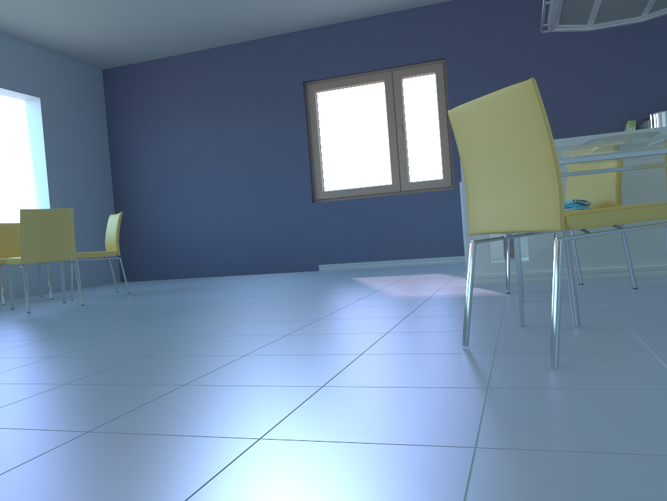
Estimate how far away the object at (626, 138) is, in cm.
194.6
